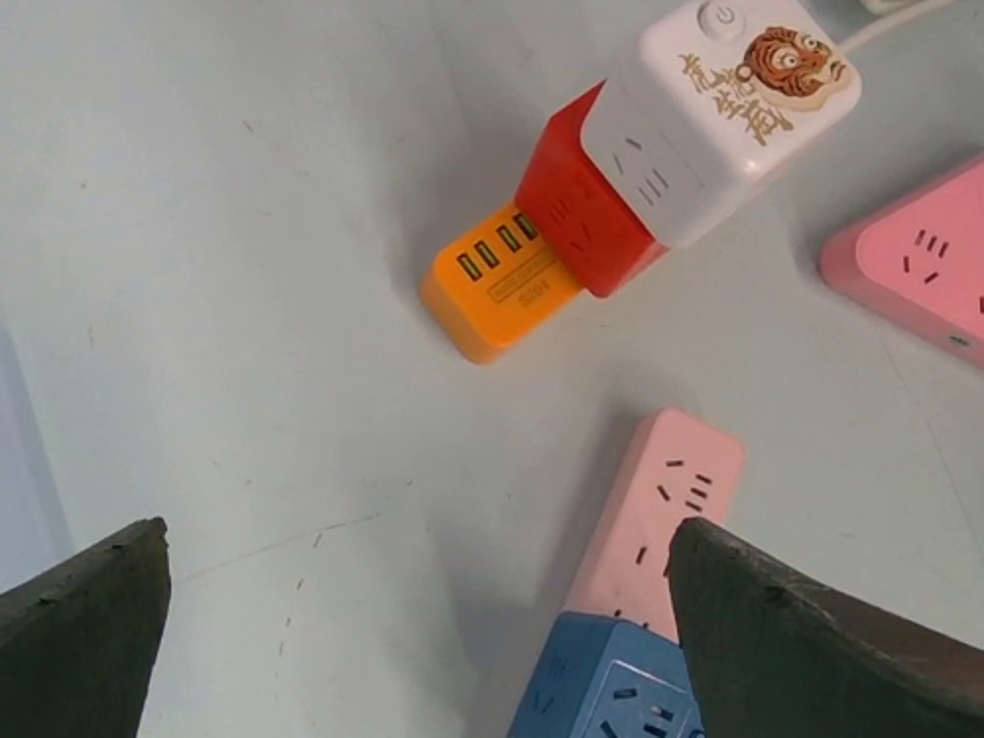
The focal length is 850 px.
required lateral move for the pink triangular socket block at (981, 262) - Right.
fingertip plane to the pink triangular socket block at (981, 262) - 9.0 inches.
